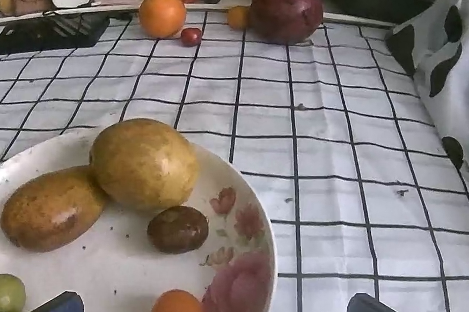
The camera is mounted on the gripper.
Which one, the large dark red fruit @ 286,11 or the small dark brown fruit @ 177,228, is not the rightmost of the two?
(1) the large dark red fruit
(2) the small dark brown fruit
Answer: 2
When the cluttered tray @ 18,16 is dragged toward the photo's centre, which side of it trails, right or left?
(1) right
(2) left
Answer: 2
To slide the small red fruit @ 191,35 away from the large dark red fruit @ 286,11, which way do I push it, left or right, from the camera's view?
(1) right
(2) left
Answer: 2
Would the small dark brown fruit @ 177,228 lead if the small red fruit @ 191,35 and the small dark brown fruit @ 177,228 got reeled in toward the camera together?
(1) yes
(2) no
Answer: 1
